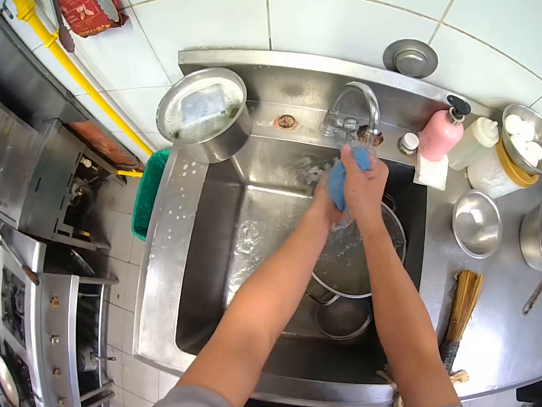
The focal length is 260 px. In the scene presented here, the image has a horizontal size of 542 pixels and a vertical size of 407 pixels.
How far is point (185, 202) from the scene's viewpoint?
0.566m

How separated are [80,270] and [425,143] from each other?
5.517ft

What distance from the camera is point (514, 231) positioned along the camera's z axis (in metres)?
0.468

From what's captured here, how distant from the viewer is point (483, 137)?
391mm

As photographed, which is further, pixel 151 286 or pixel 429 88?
pixel 151 286

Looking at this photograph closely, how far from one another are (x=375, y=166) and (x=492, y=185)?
0.349m

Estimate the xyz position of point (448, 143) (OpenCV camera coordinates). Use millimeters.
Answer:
(378, -139, 457)

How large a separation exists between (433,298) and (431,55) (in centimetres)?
51.2

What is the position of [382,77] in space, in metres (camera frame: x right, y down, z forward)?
(0.215, -0.259, 0.442)

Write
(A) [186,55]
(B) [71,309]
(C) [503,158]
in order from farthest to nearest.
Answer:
(B) [71,309] → (A) [186,55] → (C) [503,158]

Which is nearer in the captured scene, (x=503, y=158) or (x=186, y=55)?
(x=503, y=158)

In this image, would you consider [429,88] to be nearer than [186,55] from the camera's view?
Yes

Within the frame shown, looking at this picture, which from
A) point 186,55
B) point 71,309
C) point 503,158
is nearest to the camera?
point 503,158

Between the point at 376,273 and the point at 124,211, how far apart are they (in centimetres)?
161.5

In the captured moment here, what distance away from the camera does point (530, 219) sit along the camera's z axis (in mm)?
440

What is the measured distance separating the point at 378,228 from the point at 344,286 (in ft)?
0.904

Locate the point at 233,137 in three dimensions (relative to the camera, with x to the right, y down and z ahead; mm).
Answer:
(-84, -144, 548)

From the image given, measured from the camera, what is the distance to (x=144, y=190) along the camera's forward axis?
1.002m

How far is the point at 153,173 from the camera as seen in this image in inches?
40.11

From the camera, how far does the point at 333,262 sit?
0.614 meters

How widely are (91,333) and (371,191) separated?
5.547 ft

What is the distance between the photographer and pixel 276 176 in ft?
2.922

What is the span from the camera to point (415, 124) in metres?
0.543
